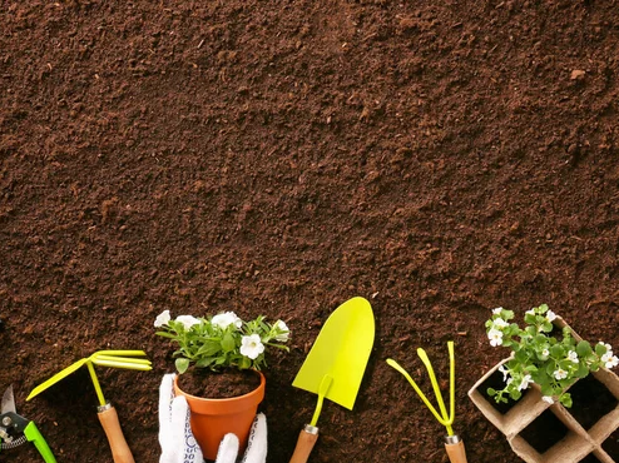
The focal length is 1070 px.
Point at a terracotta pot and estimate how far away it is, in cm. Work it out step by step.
Pixel: (222, 418)
Endpoints: (191, 429), (263, 398)
Apparent size = √((263 − 191)² + (429 − 398)²) = 78 px
Actual size ≈ 10.5 cm
Depth = focal length × actual size ÷ apparent size = 1070 × 10.5 ÷ 78 = 144.0 cm
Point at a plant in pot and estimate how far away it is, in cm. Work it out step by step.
Pixel: (221, 371)
Endpoints: (216, 456), (221, 313)
Apparent size = √((221 − 216)² + (456 − 313)²) = 143 px
Actual size ≈ 19.0 cm
Depth = focal length × actual size ÷ apparent size = 1070 × 19.0 ÷ 143 = 142.2 cm
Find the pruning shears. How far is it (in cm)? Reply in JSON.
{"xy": [13, 438], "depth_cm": 150.7}
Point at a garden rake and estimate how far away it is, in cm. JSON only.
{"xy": [105, 406], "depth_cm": 148.5}
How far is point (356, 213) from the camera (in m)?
1.509
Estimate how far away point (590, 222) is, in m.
1.491
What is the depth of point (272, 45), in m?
1.525
